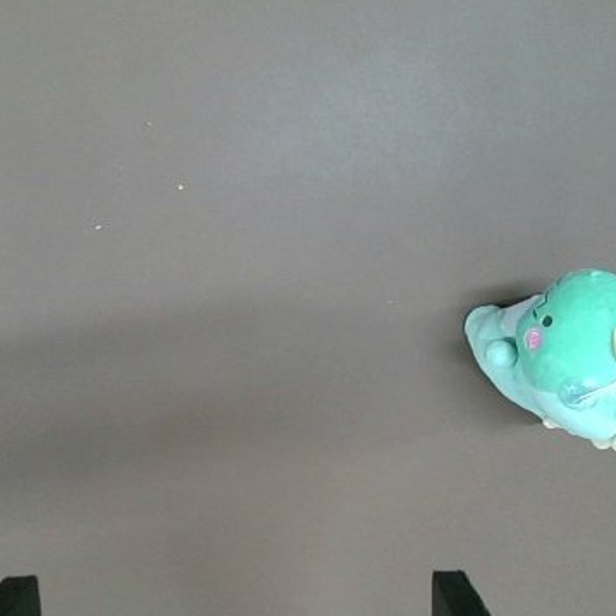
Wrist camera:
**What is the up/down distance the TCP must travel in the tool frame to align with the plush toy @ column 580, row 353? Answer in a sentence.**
To line the gripper up with the plush toy @ column 580, row 353 in its own frame, it must move 0.019 m up.

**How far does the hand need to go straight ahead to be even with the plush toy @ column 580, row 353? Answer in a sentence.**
To be level with the plush toy @ column 580, row 353, the gripper must still advance 0.293 m.

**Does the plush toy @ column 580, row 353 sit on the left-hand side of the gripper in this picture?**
No

